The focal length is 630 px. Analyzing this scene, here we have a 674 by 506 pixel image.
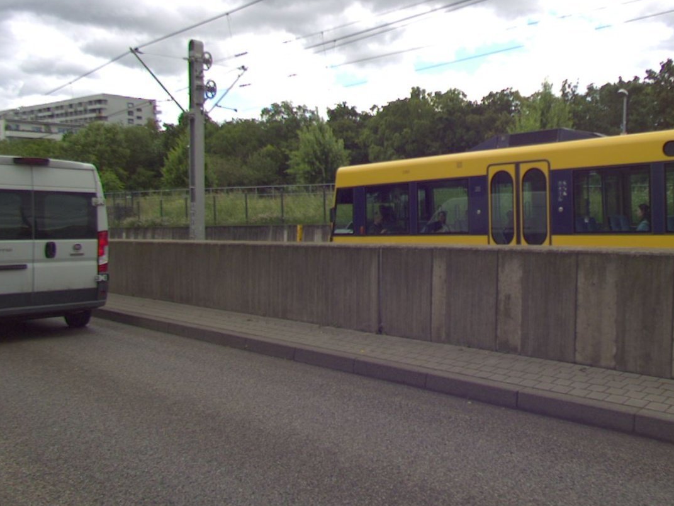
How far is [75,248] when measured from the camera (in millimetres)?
8245

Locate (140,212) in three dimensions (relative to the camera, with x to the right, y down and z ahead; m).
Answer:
(-2.56, -0.53, 8.75)

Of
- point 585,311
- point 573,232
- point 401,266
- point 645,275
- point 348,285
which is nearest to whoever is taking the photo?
point 645,275

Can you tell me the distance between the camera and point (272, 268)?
918 cm

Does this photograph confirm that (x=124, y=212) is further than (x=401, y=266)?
Yes

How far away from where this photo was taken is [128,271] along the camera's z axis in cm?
868

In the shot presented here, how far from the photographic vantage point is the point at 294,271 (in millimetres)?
8858

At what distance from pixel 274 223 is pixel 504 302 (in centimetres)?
1957

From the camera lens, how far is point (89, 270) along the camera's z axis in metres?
8.35

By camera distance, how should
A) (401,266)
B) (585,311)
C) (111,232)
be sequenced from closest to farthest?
(585,311)
(401,266)
(111,232)

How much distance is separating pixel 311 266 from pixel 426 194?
7.31 metres

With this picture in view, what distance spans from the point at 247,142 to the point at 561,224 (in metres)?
60.8

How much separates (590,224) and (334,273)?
6.01 metres

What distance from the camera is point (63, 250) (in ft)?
26.7

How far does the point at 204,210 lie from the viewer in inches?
799

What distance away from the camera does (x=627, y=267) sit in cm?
521

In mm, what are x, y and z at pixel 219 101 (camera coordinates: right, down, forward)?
(-3649, -4682, 20373)

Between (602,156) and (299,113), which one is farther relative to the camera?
(299,113)

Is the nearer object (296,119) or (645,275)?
(645,275)

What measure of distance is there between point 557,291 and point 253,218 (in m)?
22.3

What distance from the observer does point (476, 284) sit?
6.46 meters

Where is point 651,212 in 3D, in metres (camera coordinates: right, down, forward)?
(6.06, -0.74, 11.38)

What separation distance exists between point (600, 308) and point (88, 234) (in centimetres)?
616
